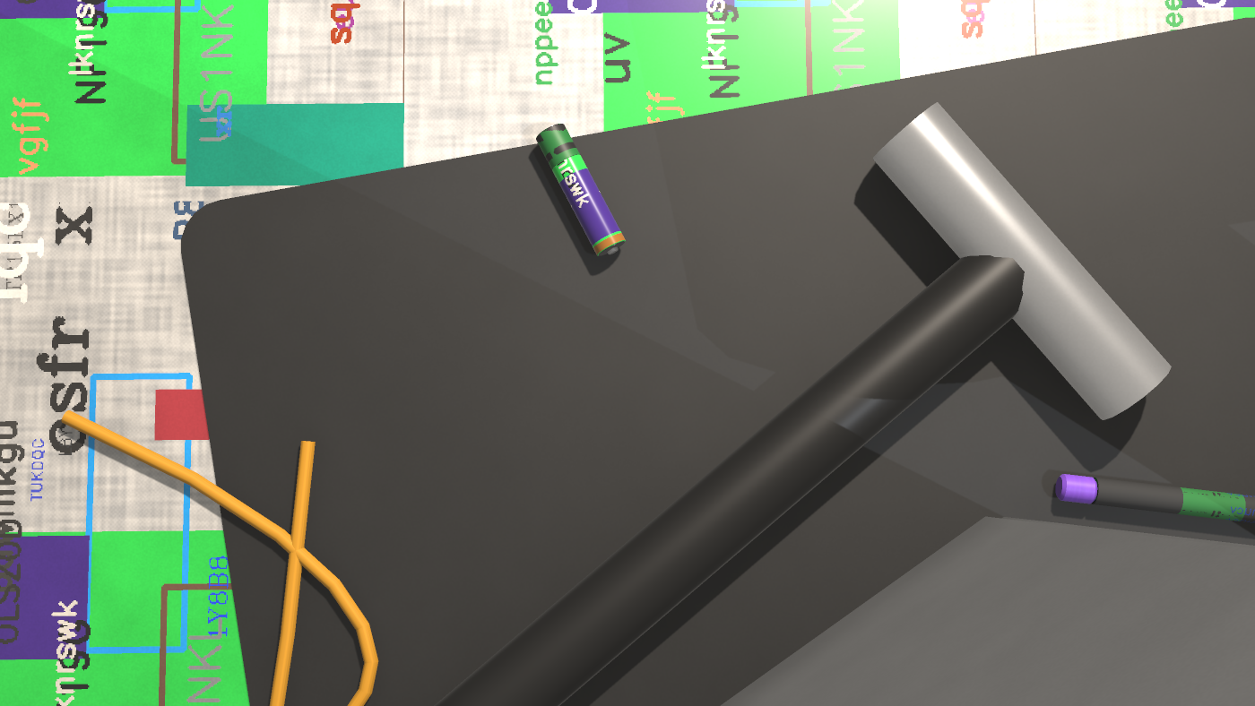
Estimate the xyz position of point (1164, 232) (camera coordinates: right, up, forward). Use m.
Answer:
(0.177, 0.040, 0.428)

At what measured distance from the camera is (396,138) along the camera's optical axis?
432 millimetres

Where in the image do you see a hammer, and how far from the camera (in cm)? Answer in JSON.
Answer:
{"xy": [845, 409], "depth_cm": 39.7}

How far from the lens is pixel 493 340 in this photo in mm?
425

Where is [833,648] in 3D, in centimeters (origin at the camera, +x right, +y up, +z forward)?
(6.1, -8.8, 38.6)

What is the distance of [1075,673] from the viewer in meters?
0.24

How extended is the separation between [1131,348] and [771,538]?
0.13 meters

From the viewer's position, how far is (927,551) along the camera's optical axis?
419mm

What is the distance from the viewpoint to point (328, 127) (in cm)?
43.2

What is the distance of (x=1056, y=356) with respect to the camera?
16.02 inches

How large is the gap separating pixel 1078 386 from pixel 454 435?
0.20 meters

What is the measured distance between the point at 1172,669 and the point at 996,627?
86 mm

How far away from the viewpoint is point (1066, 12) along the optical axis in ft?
1.43

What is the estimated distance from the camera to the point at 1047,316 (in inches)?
15.82

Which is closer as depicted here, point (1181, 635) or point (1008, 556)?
point (1181, 635)

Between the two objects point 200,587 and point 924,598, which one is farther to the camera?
point 200,587

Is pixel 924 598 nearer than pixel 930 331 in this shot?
Yes

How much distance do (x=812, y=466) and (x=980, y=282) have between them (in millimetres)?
77
